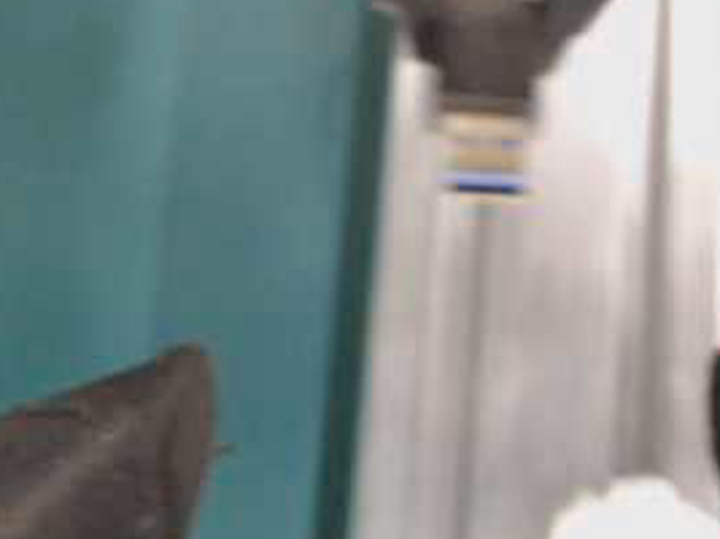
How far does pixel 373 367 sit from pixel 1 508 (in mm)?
185

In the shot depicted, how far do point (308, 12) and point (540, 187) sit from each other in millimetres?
63

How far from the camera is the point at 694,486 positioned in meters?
0.280

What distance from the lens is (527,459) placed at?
283 millimetres

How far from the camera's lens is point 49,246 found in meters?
0.322

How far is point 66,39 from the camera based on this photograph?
0.336 meters

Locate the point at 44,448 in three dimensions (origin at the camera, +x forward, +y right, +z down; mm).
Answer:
(118, -21, 12)

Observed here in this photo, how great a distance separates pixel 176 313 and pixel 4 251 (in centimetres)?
3.5

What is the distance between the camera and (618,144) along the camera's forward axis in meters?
0.304

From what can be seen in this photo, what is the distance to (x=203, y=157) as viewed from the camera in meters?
0.325

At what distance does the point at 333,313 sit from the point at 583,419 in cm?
5.3

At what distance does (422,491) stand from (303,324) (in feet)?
0.150

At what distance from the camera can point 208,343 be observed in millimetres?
313

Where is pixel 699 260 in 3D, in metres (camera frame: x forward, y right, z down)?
(0.296, 0.059, -0.002)

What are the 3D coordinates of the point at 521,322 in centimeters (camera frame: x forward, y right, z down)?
(29.2, 2.8, 0.9)

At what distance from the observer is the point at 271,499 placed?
0.302 metres

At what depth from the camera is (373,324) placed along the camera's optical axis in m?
0.292

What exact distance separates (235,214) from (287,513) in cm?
5.7
